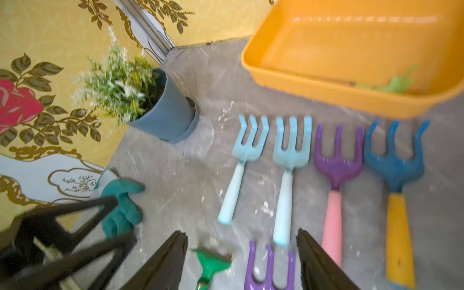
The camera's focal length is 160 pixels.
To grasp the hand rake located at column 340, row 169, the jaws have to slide right.
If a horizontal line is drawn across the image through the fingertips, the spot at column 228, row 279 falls below it.
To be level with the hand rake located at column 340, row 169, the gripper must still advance 15.3 centimeters.
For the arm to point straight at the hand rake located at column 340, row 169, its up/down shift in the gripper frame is 5.8 centimeters down.
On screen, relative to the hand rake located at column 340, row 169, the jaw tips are lower.
